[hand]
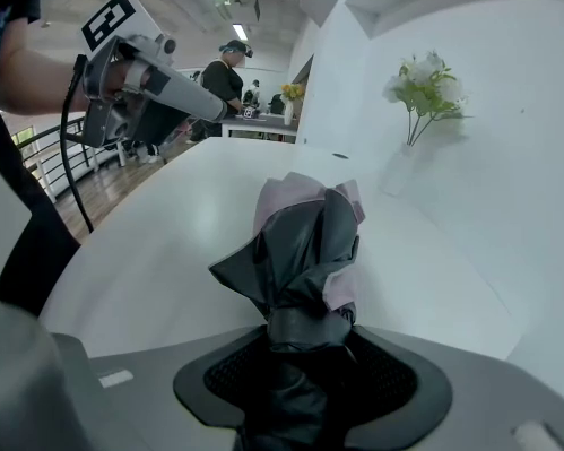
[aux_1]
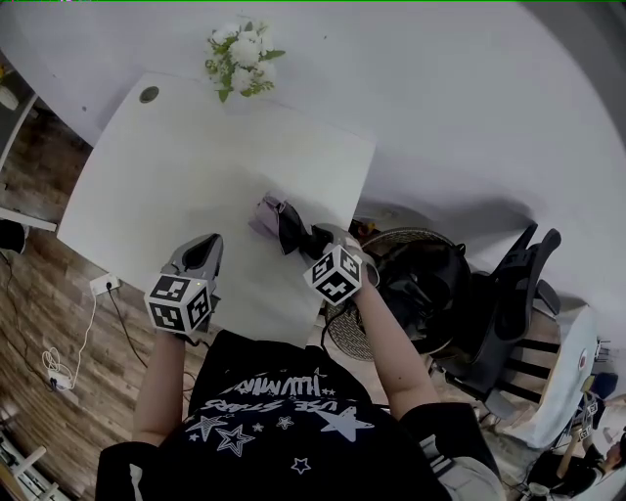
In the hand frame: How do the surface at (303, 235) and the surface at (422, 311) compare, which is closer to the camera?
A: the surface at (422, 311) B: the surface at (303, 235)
B: the surface at (303, 235)
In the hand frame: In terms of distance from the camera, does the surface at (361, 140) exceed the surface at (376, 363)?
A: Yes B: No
A: Yes
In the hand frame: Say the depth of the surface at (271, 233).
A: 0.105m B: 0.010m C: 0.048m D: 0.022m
A: 0.105m
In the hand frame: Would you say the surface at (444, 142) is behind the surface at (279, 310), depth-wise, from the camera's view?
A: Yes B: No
A: Yes
